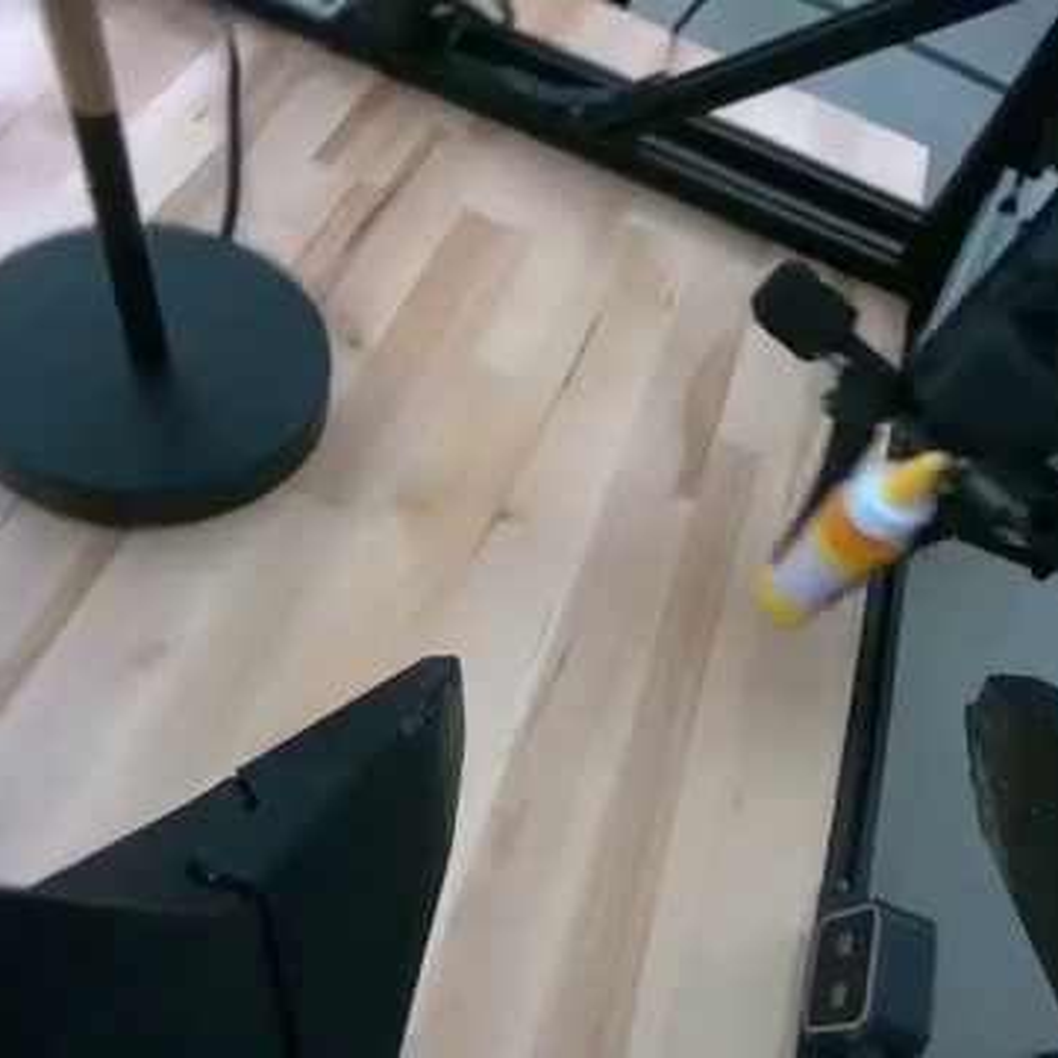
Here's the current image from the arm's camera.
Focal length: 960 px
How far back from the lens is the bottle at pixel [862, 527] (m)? ~0.357 meters.
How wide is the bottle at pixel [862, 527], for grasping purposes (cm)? ~3.4 centimeters.
